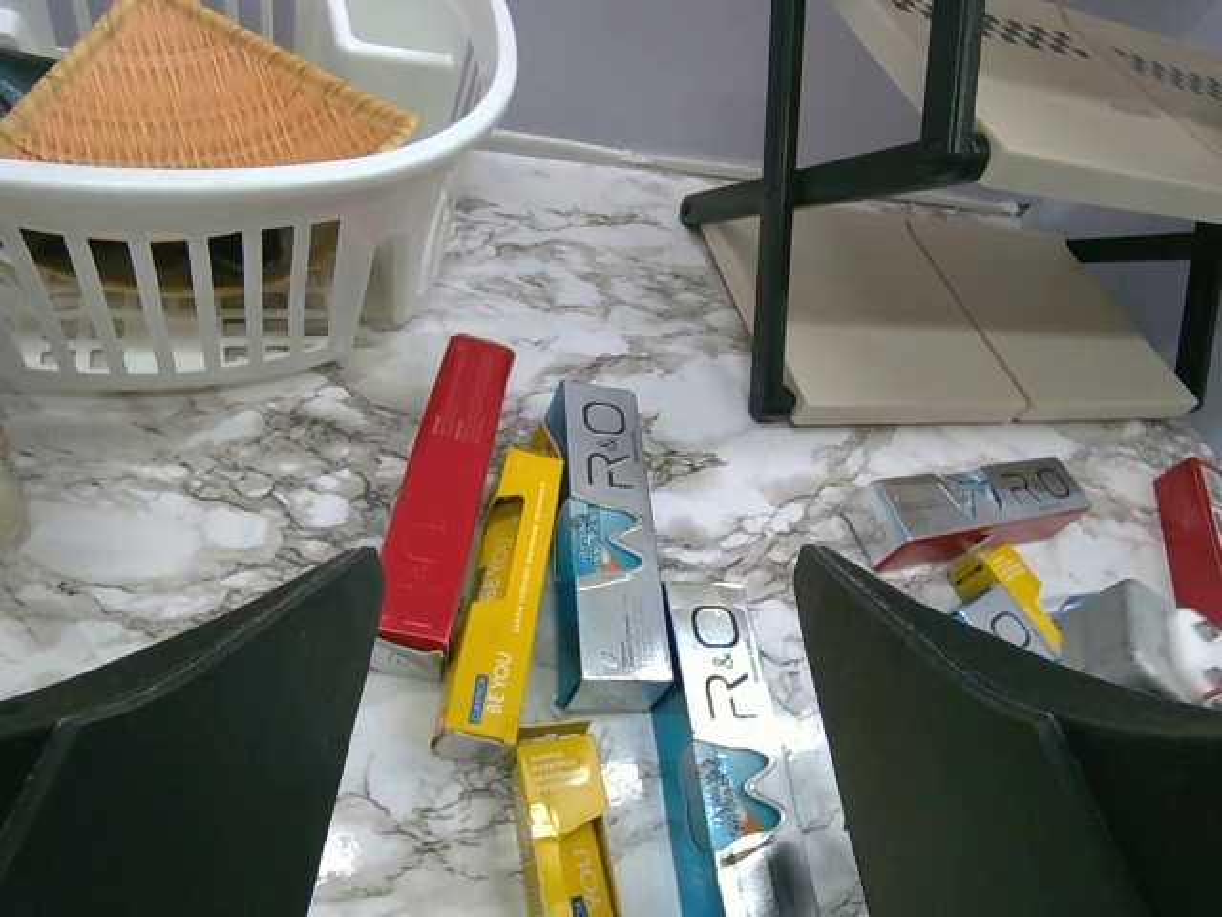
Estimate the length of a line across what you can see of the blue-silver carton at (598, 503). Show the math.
Actual size ≈ 19.0 cm
Endpoints: (588, 384), (617, 710)
Size in pixels = √((617 - 588)² + (710 - 384)²) = 327 px
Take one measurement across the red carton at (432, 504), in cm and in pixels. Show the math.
Actual size ≈ 3.9 cm
Endpoints: (399, 498), (477, 514)
Size in pixels = √((477 - 399)² + (514 - 498)²) = 80 px
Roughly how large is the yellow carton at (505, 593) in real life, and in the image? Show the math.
Actual size ≈ 16.0 cm
Endpoints: (471, 757), (535, 452)
Size in pixels = √((535 - 471)² + (757 - 452)²) = 312 px
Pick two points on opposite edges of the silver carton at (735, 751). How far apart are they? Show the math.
Actual size ≈ 6.2 cm
Endpoints: (659, 763), (781, 744)
Size in pixels = √((781 - 659)² + (763 - 744)²) = 123 px
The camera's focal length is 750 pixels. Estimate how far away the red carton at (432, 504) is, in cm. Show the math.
Depth = focal length × actual size / size in pixels = 750 × 3.9 / 80 = 36.6 cm
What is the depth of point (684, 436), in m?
0.515
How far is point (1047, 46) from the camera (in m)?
0.525
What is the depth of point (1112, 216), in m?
0.818
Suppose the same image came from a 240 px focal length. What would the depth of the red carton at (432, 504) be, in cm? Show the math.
Depth = focal length × actual size / size in pixels = 240 × 3.9 / 80 = 11.7 cm
